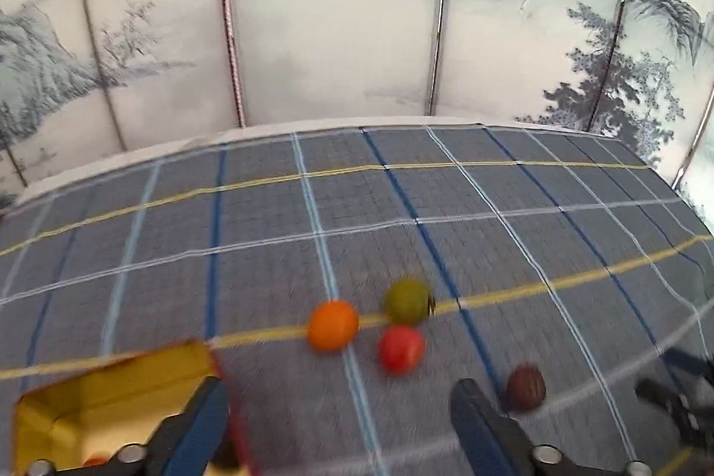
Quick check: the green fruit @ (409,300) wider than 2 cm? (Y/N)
Y

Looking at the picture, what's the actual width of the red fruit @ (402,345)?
Side to side, the width of the red fruit @ (402,345) is about 3.3 cm.

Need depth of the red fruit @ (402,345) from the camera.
The depth of the red fruit @ (402,345) is 24.2 cm.

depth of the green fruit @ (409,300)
The camera is separated from the green fruit @ (409,300) by 26.4 cm.

